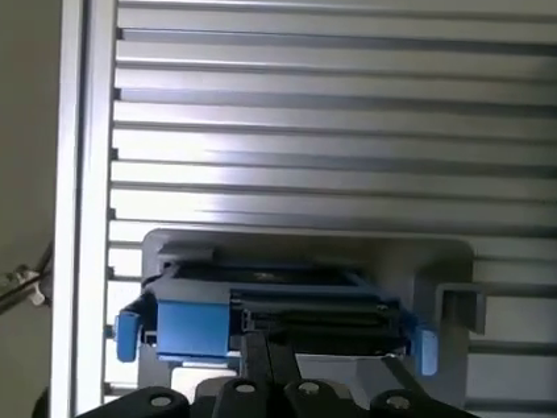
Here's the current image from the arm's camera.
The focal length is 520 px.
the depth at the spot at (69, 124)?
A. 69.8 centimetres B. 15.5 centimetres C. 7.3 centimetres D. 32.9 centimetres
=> D. 32.9 centimetres
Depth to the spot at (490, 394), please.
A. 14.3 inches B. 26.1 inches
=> A. 14.3 inches
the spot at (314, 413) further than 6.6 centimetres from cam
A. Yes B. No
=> A. Yes
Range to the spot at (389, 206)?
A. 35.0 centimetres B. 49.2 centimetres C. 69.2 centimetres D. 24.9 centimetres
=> A. 35.0 centimetres
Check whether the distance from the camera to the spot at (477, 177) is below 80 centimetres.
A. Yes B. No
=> A. Yes
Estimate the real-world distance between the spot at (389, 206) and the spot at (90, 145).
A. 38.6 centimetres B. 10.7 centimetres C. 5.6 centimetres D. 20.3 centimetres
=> D. 20.3 centimetres
